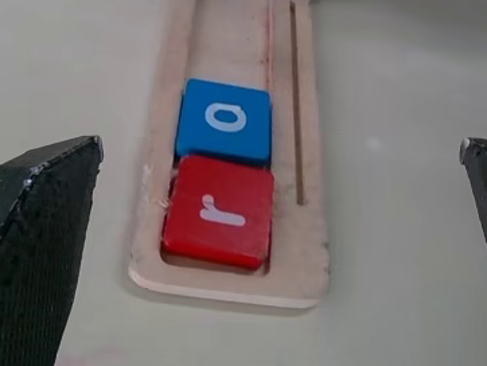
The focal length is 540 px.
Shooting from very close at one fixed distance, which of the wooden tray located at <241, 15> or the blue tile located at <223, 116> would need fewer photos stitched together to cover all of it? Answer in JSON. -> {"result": "the blue tile"}
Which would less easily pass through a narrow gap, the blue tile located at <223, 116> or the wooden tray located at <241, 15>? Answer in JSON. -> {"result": "the wooden tray"}
